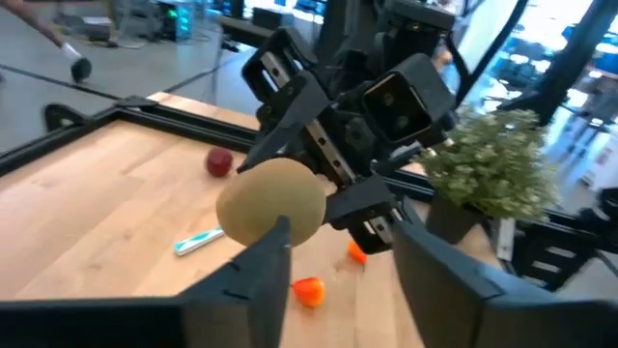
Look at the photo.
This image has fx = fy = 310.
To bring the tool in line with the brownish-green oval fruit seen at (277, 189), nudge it left.
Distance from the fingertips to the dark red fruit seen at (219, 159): 43.0 centimetres.
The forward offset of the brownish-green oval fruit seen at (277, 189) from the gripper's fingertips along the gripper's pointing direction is 3.3 centimetres.
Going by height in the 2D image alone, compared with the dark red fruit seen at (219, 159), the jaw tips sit lower.
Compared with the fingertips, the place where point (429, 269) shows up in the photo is lower.
